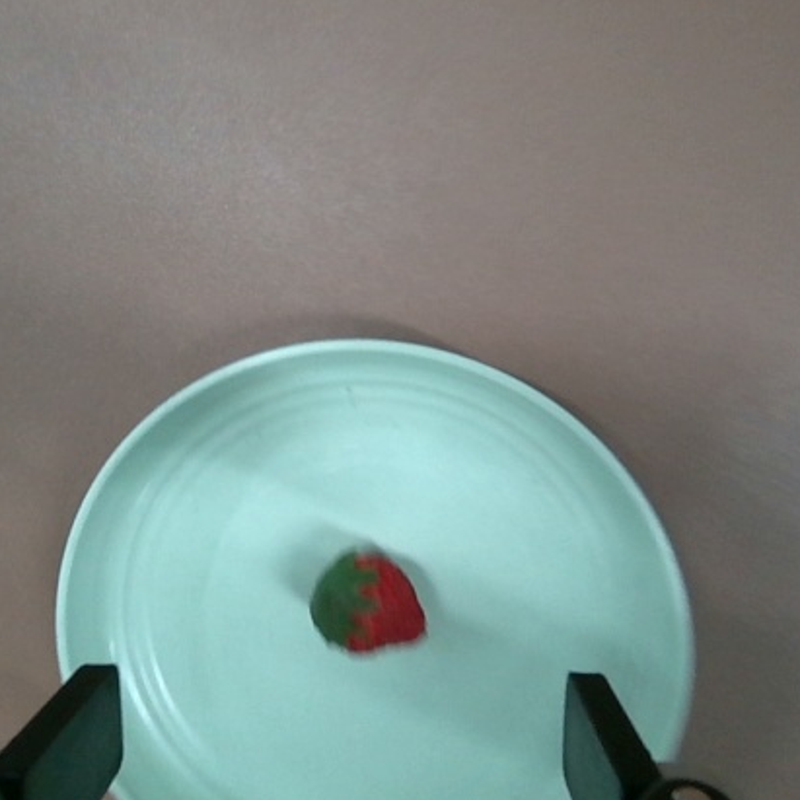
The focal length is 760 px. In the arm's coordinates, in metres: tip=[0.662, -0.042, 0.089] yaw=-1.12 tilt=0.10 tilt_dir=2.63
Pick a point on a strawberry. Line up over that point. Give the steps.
Strawberry: pixel (366, 606)
Going straight down, the gripper lands at: (375, 604)
Offset right in the picture ≈ -0.002 m
Offset up in the picture ≈ 0.000 m
Picture right, in the arm's axes = (cos(yaw), sin(yaw)) = (cos(-1.12), sin(-1.12)) = (0.436, -0.900)
Picture up, in the arm's axes = (-sin(yaw), cos(yaw)) = (0.900, 0.436)
Move = offset right × picture right + offset up × picture up = -0.002 × (0.436, -0.900) + 0.000 × (0.900, 0.436) = (-0.001, 0.002) m
Goal = tip + move = (0.662, -0.042) + (-0.001, 0.002) = (0.661, -0.040) m
Distance to move = √((-0.001)² + 0.002²) = 0.002 m
Lined up before moving (within 0.02 m)? 0.002 < 0.02, so yes
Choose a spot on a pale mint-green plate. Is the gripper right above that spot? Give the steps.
Pale mint-green plate: pixel (292, 762)
Going straight down, the gripper lands at: (375, 604)
Offset right in the picture ≈ -0.034 m
Offset up in the picture ≈ -0.067 m
Picture right, in the arm's axes = (cos(yaw), sin(yaw)) = (cos(-1.12), sin(-1.12)) = (0.436, -0.900)
Picture up, in the arm's axes = (-sin(yaw), cos(yaw)) = (0.900, 0.436)
Move = offset right × picture right + offset up × picture up = -0.034 × (0.436, -0.900) + (-0.067) × (0.900, 0.436) = (-0.075, 0.001) m
Goal = tip + move = (0.662, -0.042) + (-0.075, 0.001) = (0.587, -0.041) m
Distance to move = √((-0.075)² + 0.001²) = 0.075 m
Lined up (within 0.02 m)? 0.075 ≥ 0.02, so no
